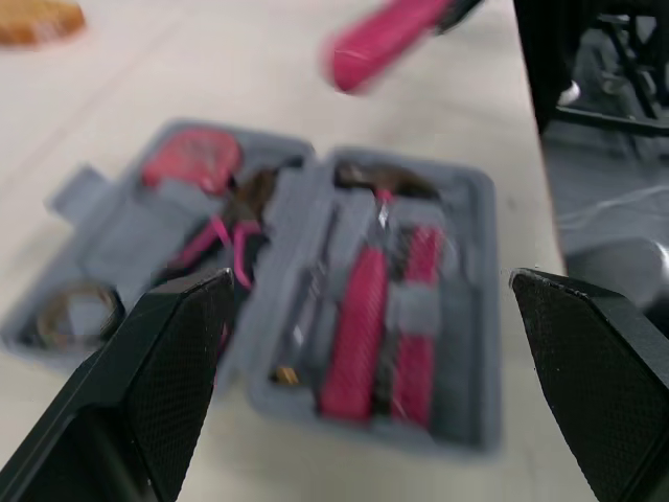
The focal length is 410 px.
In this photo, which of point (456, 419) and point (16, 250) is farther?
point (16, 250)

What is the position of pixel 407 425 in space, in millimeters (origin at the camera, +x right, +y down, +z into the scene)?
(30, 74, 176)

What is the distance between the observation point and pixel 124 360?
6.0 cm

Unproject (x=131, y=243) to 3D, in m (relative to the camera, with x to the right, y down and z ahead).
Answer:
(-0.125, -0.005, 0.249)

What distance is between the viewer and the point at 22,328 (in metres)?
0.201

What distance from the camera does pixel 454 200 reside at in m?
0.290

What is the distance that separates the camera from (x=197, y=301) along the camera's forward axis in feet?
0.258

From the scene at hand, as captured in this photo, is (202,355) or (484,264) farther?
(484,264)

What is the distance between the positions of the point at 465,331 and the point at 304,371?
0.295 feet

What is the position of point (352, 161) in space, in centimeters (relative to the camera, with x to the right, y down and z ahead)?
(1.1, -6.3, 29.0)

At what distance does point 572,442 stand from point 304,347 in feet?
0.478

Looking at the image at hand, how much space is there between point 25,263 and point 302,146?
187mm

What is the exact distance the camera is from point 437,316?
0.693ft

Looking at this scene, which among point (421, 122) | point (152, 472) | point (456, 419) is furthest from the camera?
point (421, 122)

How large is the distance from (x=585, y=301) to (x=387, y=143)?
0.276 metres

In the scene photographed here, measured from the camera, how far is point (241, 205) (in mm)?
259

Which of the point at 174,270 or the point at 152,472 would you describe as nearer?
the point at 152,472

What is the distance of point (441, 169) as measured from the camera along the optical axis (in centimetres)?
28.5

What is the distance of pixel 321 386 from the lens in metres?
0.195

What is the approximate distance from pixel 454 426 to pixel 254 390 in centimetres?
9.3

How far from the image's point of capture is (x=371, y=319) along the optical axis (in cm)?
21.2

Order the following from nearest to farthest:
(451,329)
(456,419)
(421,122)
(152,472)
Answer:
(152,472) → (456,419) → (451,329) → (421,122)

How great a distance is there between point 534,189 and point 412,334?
0.570 ft
